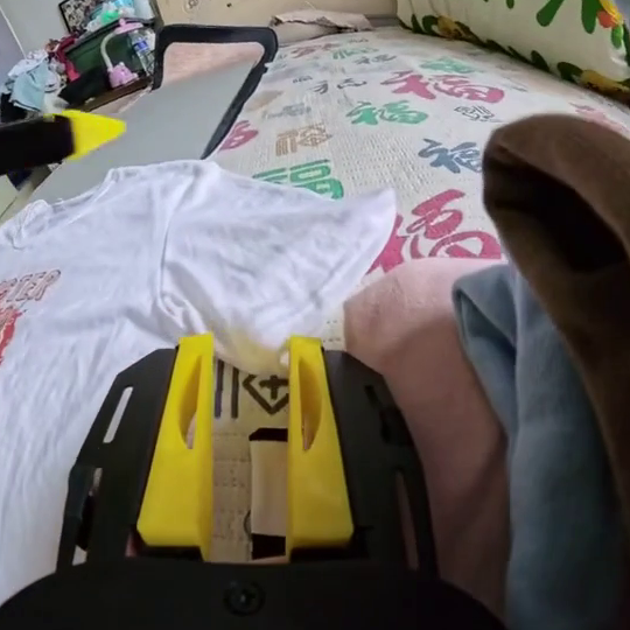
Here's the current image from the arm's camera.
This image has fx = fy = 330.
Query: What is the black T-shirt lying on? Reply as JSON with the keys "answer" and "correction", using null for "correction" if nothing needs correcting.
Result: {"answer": "a bed with a patterned cover", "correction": "The T-shirt is white, not black."}
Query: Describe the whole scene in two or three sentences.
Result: A black gripper with yellow fingers is positioned over a bed whose pale cover is printed with colourful Chinese characters. A white T-shirt with red printing lies on the left, and pink, blue and brown fabric items are on the right. Behind them are a flat grey board with a black handle-like edge, a cluttered area at the upper left and a white fabric item with a green and yellow pattern at the upper right.
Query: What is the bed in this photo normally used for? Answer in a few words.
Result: Sleeping or resting
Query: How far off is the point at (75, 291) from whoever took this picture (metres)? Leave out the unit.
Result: 0.250
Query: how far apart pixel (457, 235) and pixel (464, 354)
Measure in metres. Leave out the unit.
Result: 0.169
